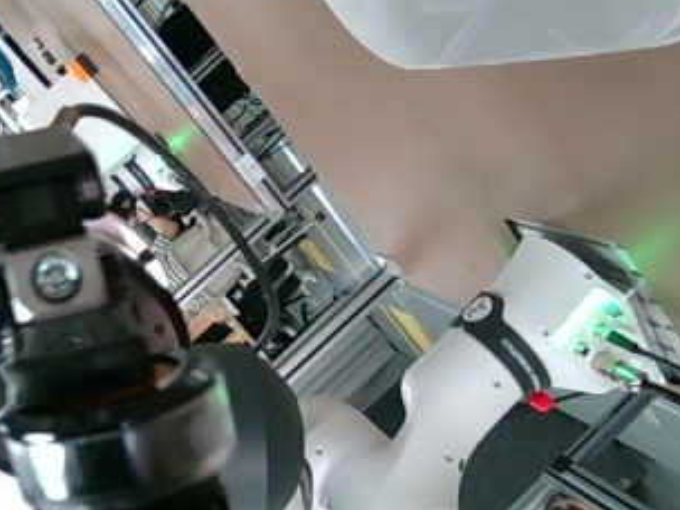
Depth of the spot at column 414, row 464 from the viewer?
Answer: about 93.2 centimeters
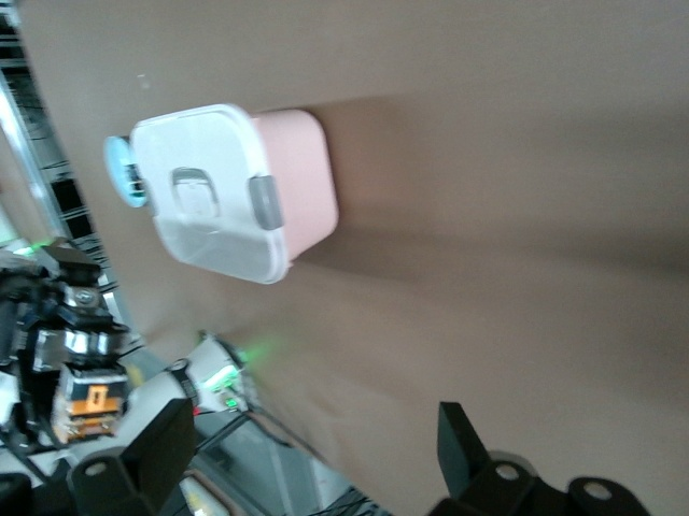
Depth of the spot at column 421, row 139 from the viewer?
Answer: about 50.4 centimeters
